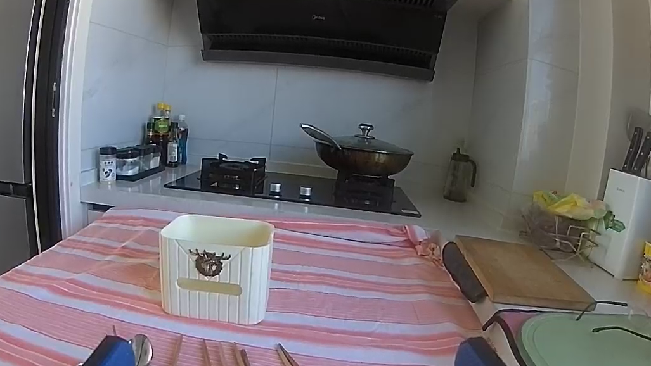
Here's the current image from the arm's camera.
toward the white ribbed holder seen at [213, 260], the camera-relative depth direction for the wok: closer
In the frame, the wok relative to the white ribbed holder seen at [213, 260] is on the right.
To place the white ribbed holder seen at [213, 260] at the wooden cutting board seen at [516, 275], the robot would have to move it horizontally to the right in the image.
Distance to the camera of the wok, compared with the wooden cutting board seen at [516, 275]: farther.
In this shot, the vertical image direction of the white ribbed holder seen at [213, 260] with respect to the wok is down.
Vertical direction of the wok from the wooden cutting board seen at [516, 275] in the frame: up
